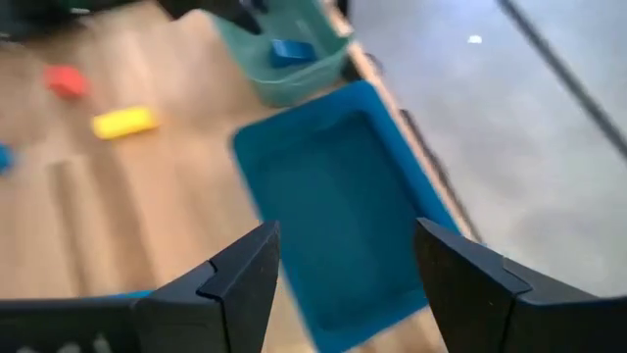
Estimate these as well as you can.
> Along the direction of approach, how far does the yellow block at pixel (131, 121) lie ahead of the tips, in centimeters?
Roughly 30.7 cm ahead of the tips.
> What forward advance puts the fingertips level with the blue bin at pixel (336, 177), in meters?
Close to 0.292 m.
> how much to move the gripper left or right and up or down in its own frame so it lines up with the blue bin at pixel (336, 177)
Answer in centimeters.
To center the blue bin at pixel (336, 177) on the tool axis, the gripper moves 1.0 cm to the right and 9.1 cm down.
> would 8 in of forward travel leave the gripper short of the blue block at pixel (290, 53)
yes
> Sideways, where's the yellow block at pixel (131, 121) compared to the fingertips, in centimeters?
Looks like 25.2 cm to the left.
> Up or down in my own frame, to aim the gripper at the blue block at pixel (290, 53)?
For pointing at the blue block at pixel (290, 53), the required vertical shift in the gripper's frame is up.
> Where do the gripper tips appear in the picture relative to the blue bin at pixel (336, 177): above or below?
The gripper tips appear below the blue bin at pixel (336, 177) in the picture.
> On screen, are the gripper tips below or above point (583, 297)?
In the camera image, the gripper tips are above point (583, 297).
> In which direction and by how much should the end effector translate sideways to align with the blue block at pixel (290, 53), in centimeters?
5.3 cm to the left to line up with the blue block at pixel (290, 53).
